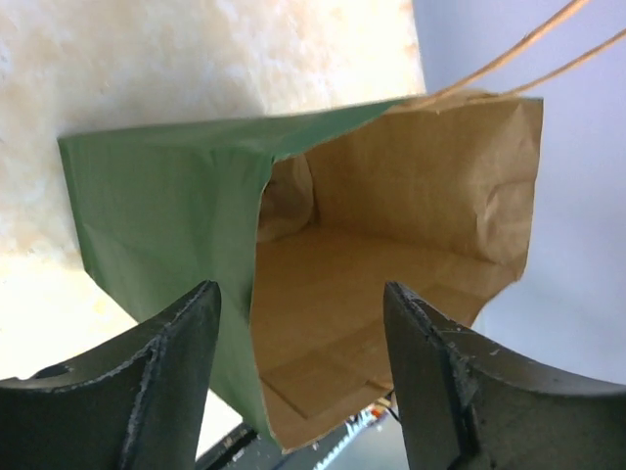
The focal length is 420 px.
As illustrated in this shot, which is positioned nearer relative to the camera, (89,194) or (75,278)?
(89,194)

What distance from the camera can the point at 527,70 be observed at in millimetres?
587

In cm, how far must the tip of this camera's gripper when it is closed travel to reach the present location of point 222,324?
4.1

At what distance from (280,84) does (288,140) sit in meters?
0.336

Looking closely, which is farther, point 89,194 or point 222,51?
point 222,51

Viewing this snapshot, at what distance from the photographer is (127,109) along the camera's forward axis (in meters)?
0.352

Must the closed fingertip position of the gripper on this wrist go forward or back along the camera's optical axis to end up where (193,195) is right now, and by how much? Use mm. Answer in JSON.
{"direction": "forward", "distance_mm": 23}

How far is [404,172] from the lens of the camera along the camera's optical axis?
336 mm

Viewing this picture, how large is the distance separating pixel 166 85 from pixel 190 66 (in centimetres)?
3.1

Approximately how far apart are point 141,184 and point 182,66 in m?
0.213

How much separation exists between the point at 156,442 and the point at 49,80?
325 mm

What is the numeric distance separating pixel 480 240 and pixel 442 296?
0.054 metres

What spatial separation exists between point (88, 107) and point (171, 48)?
0.091m

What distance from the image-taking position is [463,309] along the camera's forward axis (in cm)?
25.4

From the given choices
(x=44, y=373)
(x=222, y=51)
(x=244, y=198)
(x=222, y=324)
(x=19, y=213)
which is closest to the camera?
(x=44, y=373)

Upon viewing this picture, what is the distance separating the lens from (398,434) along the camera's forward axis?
702mm

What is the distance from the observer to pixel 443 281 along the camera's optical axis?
0.943ft

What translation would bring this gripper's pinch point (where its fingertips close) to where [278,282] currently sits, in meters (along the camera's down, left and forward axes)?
(0.016, 0.022, 0.169)

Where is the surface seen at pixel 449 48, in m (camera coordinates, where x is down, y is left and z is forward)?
(-0.284, -0.208, 0.648)

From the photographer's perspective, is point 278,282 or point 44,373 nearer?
point 44,373

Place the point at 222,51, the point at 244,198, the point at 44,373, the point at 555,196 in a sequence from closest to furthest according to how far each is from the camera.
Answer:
1. the point at 44,373
2. the point at 244,198
3. the point at 222,51
4. the point at 555,196

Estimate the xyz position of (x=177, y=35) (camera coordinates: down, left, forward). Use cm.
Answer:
(-17.7, 12.1, 37.1)

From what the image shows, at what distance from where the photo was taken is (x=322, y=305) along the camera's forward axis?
0.911 ft

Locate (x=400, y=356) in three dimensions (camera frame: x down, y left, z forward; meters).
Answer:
(0.035, -0.025, 0.122)

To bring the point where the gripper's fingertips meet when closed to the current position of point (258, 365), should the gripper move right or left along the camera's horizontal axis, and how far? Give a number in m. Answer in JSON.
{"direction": "left", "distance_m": 0.024}

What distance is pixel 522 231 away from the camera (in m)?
0.281

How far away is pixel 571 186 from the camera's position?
0.617m
